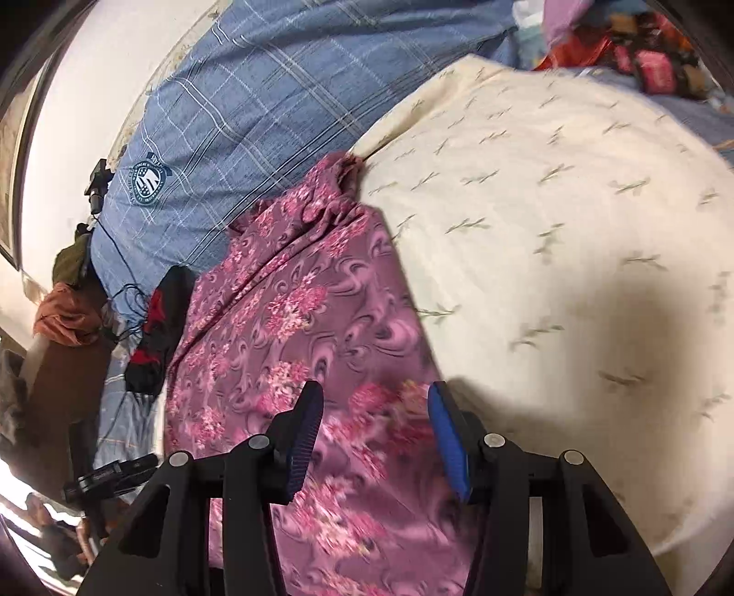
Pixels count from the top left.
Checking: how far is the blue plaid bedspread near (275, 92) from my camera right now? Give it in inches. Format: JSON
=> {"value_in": 13.7}
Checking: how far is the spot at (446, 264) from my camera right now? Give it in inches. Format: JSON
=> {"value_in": 6.0}
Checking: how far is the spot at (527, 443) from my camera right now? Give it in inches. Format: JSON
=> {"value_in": 3.7}
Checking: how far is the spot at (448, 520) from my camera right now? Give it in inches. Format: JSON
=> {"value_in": 3.8}
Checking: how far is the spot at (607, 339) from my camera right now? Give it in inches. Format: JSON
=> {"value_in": 3.4}
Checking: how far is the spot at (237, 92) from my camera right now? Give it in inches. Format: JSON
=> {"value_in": 13.4}
